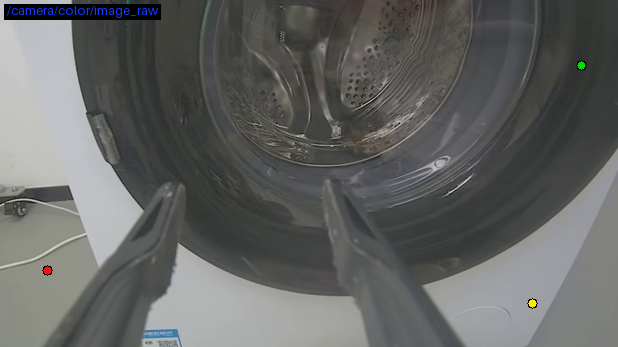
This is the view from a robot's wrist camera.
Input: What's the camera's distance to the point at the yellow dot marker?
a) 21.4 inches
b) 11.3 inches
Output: a)
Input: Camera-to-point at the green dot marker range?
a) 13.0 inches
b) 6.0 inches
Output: a)
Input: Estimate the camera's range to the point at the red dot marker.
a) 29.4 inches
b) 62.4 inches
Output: a)
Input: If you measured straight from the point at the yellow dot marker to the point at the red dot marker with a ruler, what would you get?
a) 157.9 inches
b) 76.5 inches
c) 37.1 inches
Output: c)
